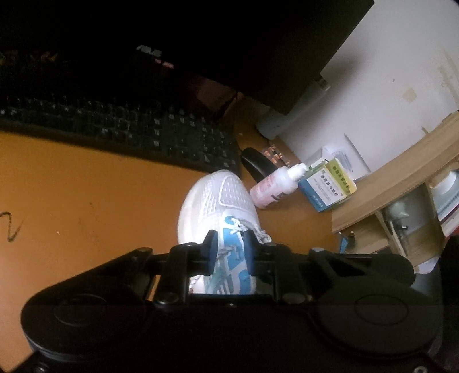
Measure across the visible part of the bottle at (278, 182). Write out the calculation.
True size ~ 4.3 cm
Endpoints: (272, 172), (286, 195)
Apparent size = sqrt((286 - 272)**2 + (195 - 172)**2) = 27 px
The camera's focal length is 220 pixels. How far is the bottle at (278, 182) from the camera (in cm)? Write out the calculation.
Distance = focal length * true size / apparent size = 220 * 4.3 / 27 = 35.0 cm
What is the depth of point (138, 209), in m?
0.23
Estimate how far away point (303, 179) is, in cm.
49.0
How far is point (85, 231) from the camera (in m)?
0.17
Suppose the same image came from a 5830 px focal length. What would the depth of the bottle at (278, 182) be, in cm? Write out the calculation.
Distance = focal length * true size / apparent size = 5830 * 4.3 / 27 = 928.5 cm
